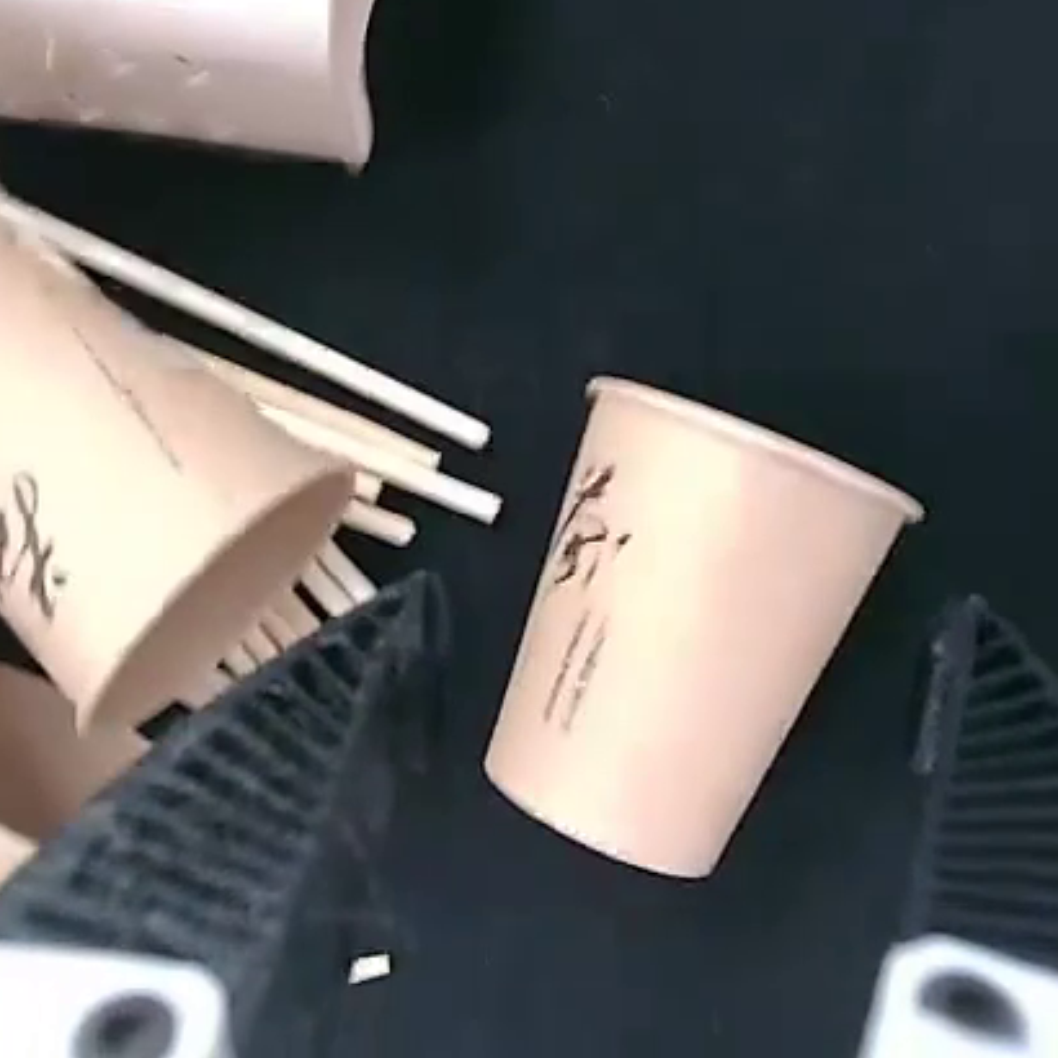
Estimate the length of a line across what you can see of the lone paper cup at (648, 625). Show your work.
Real span ≈ 6.0 cm
Endpoints: (539, 577), (808, 696)
Span in pixels = √((808 − 539)² + (696 − 577)²) = 294 px
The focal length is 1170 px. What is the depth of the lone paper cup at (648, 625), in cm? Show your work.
Distance from the camera = focal length × real span / span in pixels = 1170 × 6.0 / 294 = 23.9 cm
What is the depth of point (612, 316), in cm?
28.8
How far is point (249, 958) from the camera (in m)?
0.082
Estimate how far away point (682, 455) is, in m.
0.221
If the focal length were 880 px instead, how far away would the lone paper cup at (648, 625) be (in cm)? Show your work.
Distance from the camera = focal length × real span / span in pixels = 880 × 6.0 / 294 = 18.0 cm
